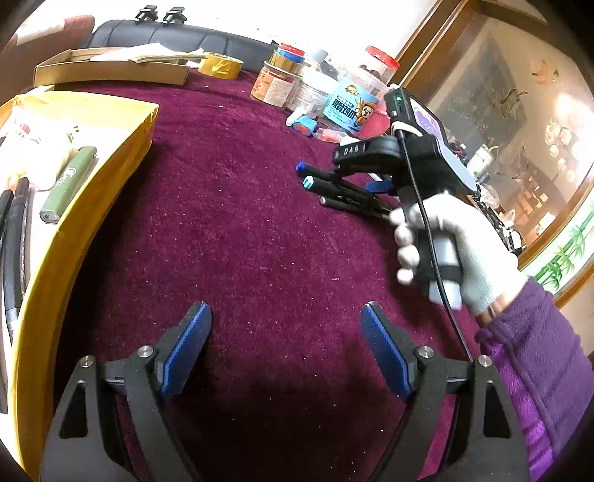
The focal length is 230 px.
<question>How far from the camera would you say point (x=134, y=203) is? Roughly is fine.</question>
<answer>14 cm</answer>
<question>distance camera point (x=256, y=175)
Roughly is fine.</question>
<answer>22 cm</answer>
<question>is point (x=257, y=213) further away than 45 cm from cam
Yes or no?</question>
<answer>no</answer>
